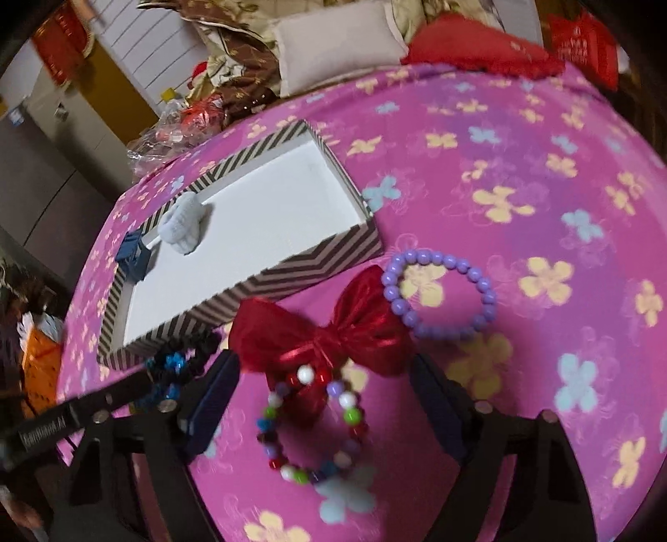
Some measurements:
(1) From where the camera is, is pixel <172, 373> the more distant one compared to pixel <154, 146>?
A: Yes B: No
Solution: B
(2) Estimate depth: pixel <460, 337>.
A: 124 mm B: 63 mm
Solution: A
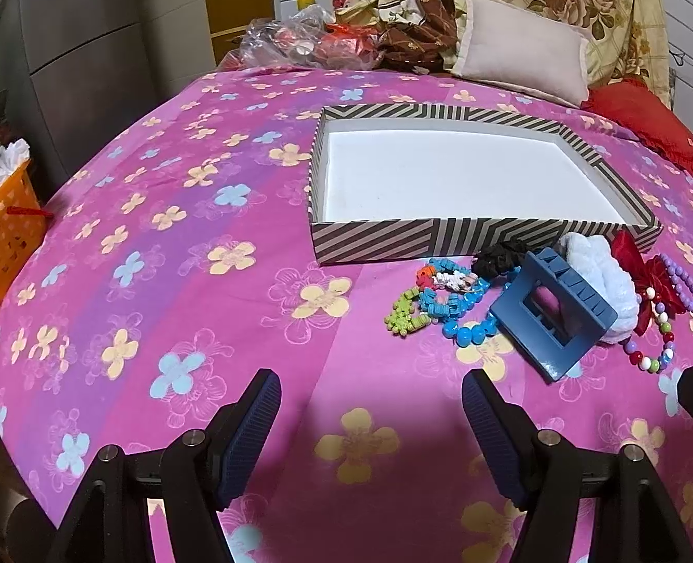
(3) From where the camera is, is pixel <513, 303> the more distant one compared to pixel <128, 319>?
A: Yes B: No
Solution: B
(4) Estimate depth: pixel <388, 286>.
A: 394 mm B: 1423 mm C: 208 mm D: 749 mm
Solution: C
